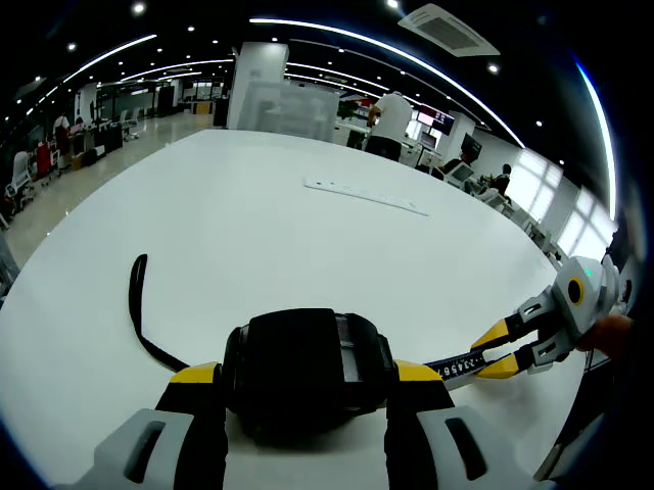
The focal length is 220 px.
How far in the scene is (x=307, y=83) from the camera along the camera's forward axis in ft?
14.80

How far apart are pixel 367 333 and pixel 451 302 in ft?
0.62

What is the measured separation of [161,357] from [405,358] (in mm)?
191

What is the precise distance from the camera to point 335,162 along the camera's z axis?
51.7 centimetres

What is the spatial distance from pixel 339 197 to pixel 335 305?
22.5 centimetres

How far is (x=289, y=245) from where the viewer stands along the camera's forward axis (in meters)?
0.24

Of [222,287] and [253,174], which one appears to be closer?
[222,287]

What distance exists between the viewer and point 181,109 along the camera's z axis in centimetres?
365.7

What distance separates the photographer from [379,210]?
0.35 m

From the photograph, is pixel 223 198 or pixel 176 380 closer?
pixel 176 380

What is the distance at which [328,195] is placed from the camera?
0.35 meters

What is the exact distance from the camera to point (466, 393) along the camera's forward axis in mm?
133

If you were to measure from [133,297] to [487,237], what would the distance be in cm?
66.3

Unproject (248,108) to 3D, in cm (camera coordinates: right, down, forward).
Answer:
(-32.6, -72.8, 82.6)

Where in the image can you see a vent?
(448, 30)

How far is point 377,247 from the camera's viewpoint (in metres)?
0.27

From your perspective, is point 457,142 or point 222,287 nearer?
point 222,287

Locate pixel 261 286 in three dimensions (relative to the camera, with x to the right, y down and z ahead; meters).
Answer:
(-0.049, 0.024, 0.187)
